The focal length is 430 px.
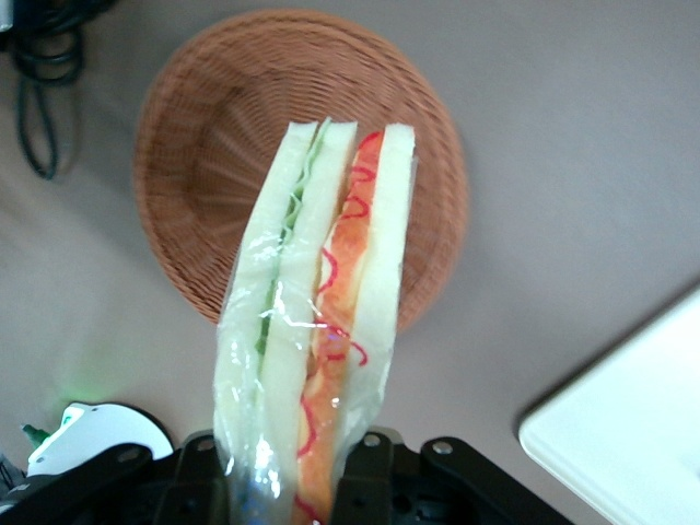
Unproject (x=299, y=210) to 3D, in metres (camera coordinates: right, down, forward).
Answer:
(-0.018, -0.019, 0.138)

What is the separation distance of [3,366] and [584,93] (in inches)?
29.82

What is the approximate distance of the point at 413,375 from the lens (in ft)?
1.500

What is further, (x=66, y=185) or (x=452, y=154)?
(x=66, y=185)

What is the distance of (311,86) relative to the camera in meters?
0.362

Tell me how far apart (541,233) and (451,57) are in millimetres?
171

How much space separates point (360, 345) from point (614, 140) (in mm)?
331

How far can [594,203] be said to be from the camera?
36.2 centimetres

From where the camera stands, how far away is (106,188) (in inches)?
17.79

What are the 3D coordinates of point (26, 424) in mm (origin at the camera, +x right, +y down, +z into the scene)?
(-468, 225, 605)

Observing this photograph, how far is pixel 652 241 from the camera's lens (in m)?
0.362

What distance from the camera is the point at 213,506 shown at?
0.272ft

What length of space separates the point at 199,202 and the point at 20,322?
0.332 metres

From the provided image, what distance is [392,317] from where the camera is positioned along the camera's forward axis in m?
0.124

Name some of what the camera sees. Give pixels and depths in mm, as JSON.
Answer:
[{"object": "sandwich", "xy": [323, 317], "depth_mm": 121}, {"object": "tray", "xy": [634, 428], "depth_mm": 423}, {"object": "empty basket", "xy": [198, 164], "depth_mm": 407}]

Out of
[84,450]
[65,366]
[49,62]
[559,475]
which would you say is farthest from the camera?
[65,366]

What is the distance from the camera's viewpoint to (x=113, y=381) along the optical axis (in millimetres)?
549

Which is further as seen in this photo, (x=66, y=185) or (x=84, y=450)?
(x=84, y=450)
